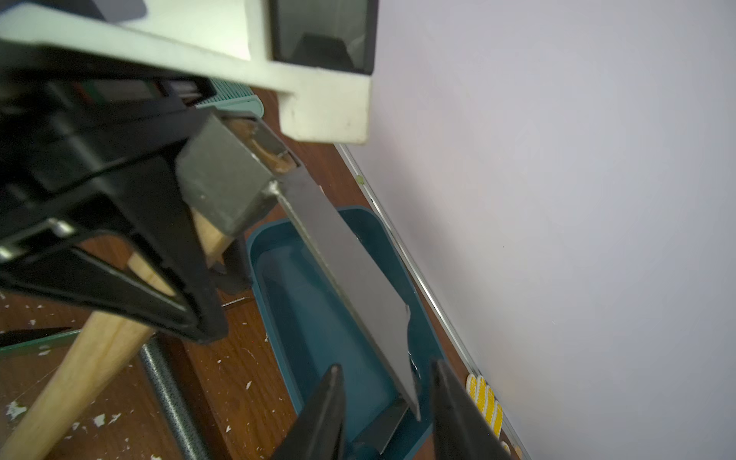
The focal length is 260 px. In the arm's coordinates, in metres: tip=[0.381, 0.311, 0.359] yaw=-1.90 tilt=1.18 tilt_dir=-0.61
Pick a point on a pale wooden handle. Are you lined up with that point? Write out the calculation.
Pale wooden handle: pixel (111, 339)
Spot straight below the gripper: (236, 417)
Gap right in the picture ~ -0.099 m
Gap up in the picture ~ 0.017 m
Picture right, in the arm's axes = (cos(yaw), sin(yaw)) = (cos(-1.90), sin(-1.90)) = (-0.323, -0.946)
Picture up, in the arm's axes = (-sin(yaw), cos(yaw)) = (0.946, -0.323)
Move = gap right * picture right + gap up * picture up = -0.099 * (-0.323, -0.946) + 0.017 * (0.946, -0.323) = (0.048, 0.088) m
Goal = tip + move = (0.381, 0.311) + (0.048, 0.088) = (0.429, 0.399) m
Length of the move = sqrt(0.048**2 + 0.088**2) = 0.100 m
Lined up (within 0.02 m)? 0.100 >= 0.02, so no
